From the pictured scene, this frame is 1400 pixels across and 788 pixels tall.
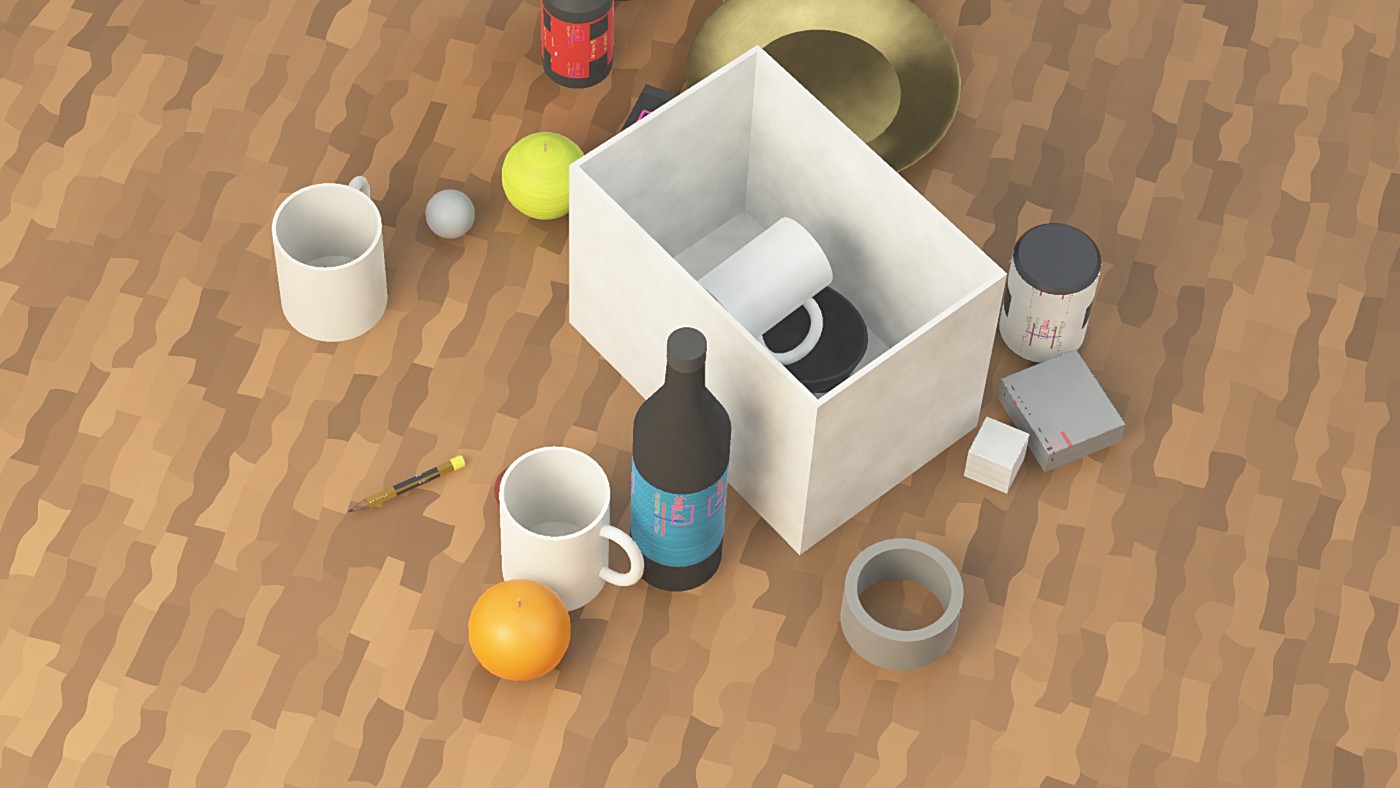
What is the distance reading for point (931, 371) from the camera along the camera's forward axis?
2.495 m

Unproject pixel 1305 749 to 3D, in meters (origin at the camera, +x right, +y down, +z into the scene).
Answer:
(0.481, 0.283, 2.487)

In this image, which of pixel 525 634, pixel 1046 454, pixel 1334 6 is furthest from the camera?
pixel 1334 6

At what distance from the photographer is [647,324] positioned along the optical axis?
2.560 metres

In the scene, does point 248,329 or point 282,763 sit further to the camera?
point 248,329

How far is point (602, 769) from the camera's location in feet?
8.058

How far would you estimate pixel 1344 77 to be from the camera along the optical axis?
287.4 centimetres

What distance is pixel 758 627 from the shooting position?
2532 millimetres

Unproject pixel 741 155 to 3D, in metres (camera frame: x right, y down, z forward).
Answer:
(0.036, -0.205, 2.687)

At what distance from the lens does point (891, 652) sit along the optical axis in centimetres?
249.1

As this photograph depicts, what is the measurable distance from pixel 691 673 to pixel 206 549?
411 mm

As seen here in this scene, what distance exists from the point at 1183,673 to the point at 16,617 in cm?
94.0

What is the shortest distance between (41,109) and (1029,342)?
2.973 ft

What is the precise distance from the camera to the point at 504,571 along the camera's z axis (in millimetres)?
2535

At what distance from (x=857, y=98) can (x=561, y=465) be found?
0.529 metres

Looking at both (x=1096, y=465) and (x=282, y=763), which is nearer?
(x=282, y=763)

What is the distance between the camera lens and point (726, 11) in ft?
9.404
